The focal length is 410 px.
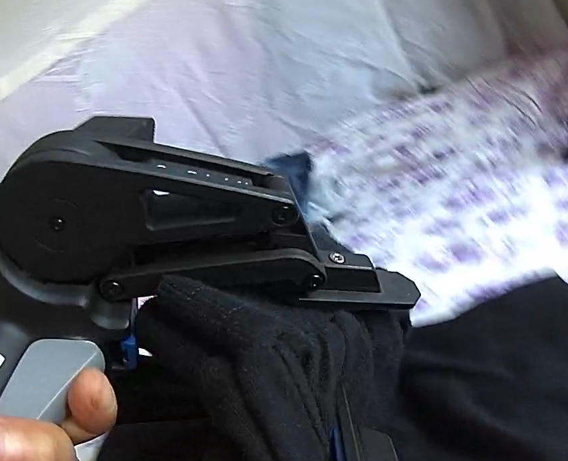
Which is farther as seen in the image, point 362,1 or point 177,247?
point 362,1

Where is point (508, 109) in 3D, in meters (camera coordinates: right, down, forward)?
(0.420, -0.246, 0.683)

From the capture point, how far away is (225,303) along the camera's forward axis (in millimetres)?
104

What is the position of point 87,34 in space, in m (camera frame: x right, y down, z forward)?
(-0.493, -0.515, 0.883)

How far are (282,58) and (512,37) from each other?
1.773 ft

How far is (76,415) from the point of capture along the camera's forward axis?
0.10 m

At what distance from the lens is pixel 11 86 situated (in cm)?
89.2

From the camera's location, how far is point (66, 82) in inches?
35.44

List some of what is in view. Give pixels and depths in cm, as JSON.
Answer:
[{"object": "large white pillow", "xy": [231, 11], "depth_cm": 85.5}, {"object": "black pants", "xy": [533, 426], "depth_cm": 11.8}]

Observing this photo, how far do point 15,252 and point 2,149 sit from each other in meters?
1.09

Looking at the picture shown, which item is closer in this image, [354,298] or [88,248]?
[88,248]

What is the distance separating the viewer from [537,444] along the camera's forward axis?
109mm

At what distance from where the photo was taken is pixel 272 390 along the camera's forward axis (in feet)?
0.29

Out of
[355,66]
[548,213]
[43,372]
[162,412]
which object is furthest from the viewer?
[355,66]

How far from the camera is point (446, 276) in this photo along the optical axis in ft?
1.03

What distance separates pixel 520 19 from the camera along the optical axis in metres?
0.78

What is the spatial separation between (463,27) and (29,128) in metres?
1.07

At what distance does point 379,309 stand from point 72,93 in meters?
1.02
